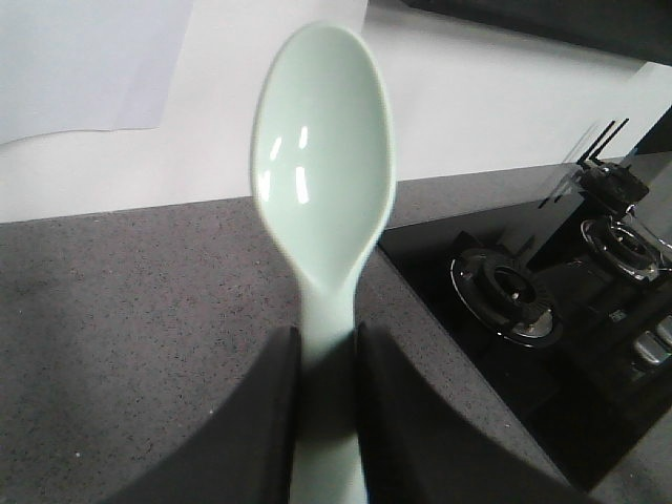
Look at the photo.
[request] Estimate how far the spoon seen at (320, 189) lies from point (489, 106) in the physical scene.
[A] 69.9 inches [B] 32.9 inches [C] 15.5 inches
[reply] B
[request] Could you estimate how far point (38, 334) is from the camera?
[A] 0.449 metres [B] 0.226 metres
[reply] A
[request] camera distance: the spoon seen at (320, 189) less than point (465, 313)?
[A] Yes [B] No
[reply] A
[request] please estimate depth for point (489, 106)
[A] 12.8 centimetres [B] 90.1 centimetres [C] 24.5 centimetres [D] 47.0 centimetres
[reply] B
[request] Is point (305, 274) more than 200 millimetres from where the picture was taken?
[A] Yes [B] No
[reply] B
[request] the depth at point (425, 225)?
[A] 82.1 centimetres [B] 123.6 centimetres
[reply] A
